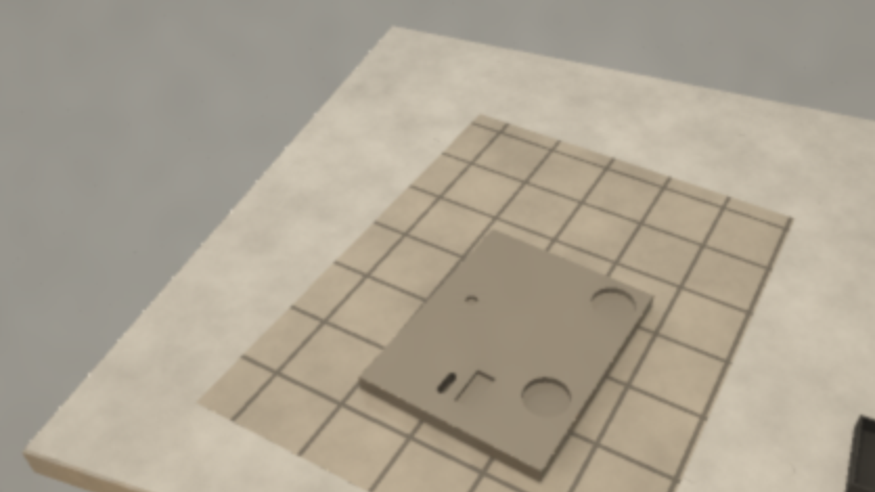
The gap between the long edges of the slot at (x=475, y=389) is 16mm.
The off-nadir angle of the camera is 47 degrees.
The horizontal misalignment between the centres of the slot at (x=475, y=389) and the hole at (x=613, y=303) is 140mm.
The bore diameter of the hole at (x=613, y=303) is 36mm.
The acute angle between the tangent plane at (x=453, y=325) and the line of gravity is 90 degrees.
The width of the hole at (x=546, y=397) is 36mm.
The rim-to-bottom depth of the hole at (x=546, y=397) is 6mm.
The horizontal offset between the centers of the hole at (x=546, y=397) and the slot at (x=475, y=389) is 52mm.
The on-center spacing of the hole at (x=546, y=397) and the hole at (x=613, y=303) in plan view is 110mm.
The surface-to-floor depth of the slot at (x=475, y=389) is 5mm.
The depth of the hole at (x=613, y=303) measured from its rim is 6mm.
